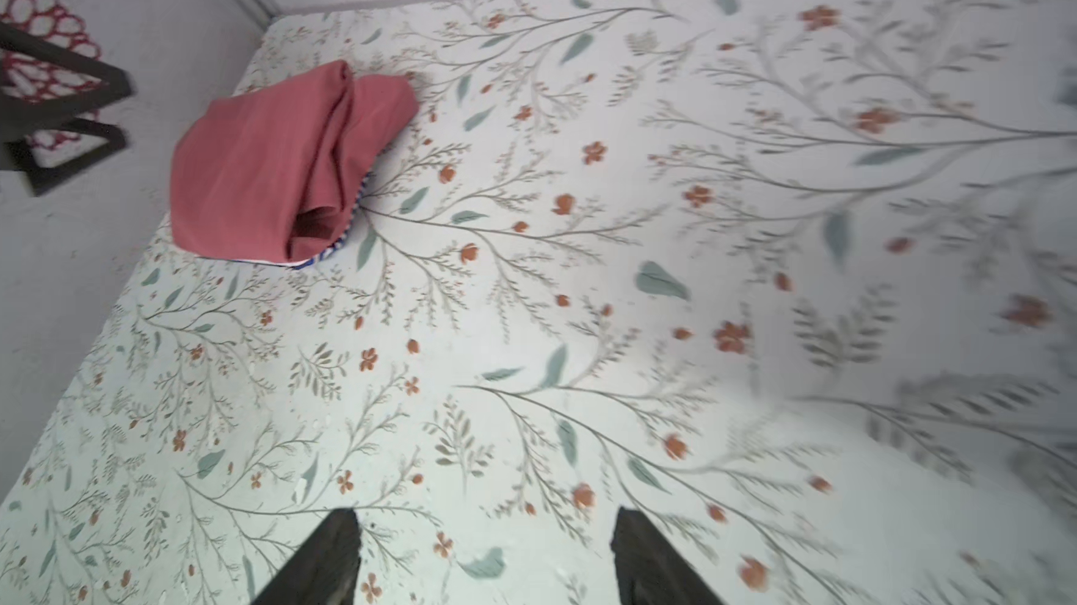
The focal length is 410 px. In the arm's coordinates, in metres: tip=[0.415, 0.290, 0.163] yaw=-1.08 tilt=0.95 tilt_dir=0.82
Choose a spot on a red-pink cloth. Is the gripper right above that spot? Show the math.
Red-pink cloth: pixel (273, 161)
Going straight down, the gripper lands at: (596, 510)
Offset right in the image: about -0.217 m
Offset up in the image: about 0.239 m
Image right, in the arm's axes = (cos(yaw), sin(yaw)) = (cos(-1.08), sin(-1.08)) = (0.471, -0.882)
Image up, in the arm's axes = (-sin(yaw), cos(yaw)) = (0.882, 0.471)
Move = offset right * image right + offset up * image up = -0.217 * (0.471, -0.882) + 0.239 * (0.882, 0.471) = (0.109, 0.304) m
New position = tip + move = (0.415, 0.290) + (0.109, 0.304) = (0.524, 0.594) m
Length of the move = sqrt(0.109^2 + 0.304^2) = 0.323 m
Lined up (within 0.02 m)? 0.323 >= 0.02, so no
